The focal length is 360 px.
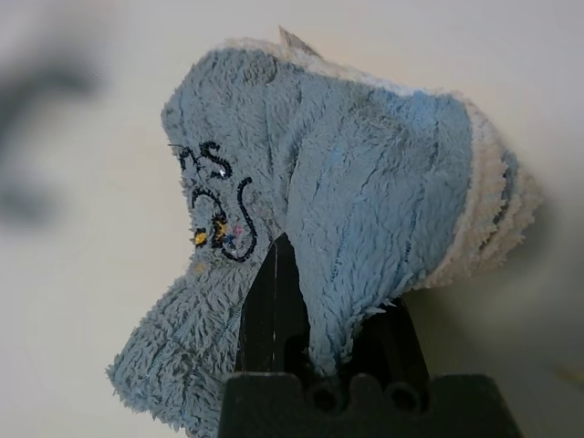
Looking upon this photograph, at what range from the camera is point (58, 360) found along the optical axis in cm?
16.4

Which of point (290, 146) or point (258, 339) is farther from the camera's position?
point (290, 146)

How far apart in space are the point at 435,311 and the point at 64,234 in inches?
7.10

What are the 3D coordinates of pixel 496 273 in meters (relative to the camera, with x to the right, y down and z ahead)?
(0.067, 0.017, 0.113)

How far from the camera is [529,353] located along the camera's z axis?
104 mm

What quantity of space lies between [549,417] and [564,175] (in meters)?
0.071

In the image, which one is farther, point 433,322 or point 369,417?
point 433,322

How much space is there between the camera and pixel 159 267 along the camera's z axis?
15.9 cm

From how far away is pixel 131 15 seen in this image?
21.8cm

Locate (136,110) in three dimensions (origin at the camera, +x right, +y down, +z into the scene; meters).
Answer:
(-0.081, -0.058, 0.193)

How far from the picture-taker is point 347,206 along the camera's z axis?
0.085 meters

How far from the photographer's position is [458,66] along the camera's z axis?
0.134 meters

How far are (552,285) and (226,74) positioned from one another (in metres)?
0.121

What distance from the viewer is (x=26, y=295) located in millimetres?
184

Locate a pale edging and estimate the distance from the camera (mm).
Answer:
(484, 201), 80 mm

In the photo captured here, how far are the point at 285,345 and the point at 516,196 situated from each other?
0.211 ft

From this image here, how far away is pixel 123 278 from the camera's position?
16.4cm

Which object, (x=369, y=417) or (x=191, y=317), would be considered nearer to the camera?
(x=369, y=417)
